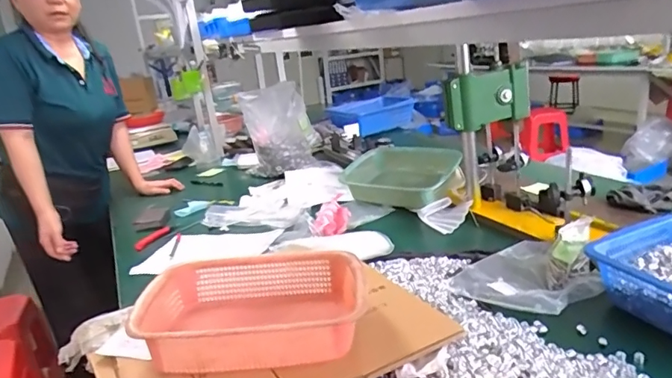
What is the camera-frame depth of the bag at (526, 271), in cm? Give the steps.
Opposite edges: (449, 289), (588, 231)
Physical size across the view ≈ 25.6 cm
Size in pixels = √((588 - 449)² + (289 - 231)²) = 151 px
Focal length ≈ 490 px
Depth = focal length · physical size / size in pixels = 490 · 25.6 / 151 = 83.1 cm
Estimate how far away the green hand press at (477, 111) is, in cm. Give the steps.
Opposite edges: (523, 63), (476, 207)
Physical size across the view ≈ 35.7 cm
Size in pixels = √((523 - 476)² + (207 - 63)²) = 151 px
Depth = focal length · physical size / size in pixels = 490 · 35.7 / 151 = 115.8 cm
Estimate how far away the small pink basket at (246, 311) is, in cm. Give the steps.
Opposite edges: (125, 323), (364, 304)
Physical size across the view ≈ 33.3 cm
Size in pixels = √((364 - 125)² + (323 - 304)²) = 240 px
Depth = focal length · physical size / size in pixels = 490 · 33.3 / 240 = 68.0 cm
